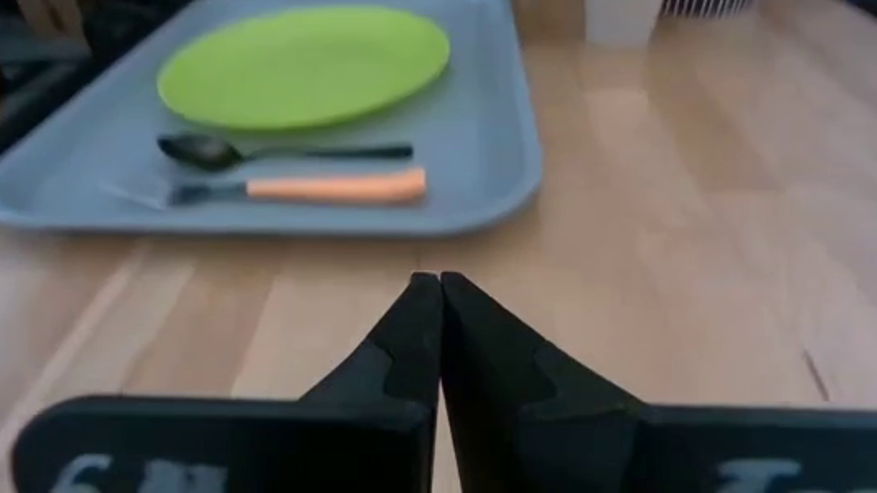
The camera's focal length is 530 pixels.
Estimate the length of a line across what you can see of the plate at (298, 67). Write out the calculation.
Actual size ≈ 24.0 cm
Edge pixels: (158, 86), (449, 50)
Size in pixels = √((449 − 158)² + (86 − 50)²) = 293 px
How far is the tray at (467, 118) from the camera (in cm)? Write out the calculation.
Actual size ≈ 35.0 cm
Edge pixels: (67, 104), (529, 104)
Size in pixels = 529 − 67 = 462 px
Depth = focal length × actual size ÷ size in pixels = 530 × 35.0 ÷ 462 = 40.2 cm
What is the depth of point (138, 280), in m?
0.298
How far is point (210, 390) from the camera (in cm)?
24.0
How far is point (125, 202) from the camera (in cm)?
34.9
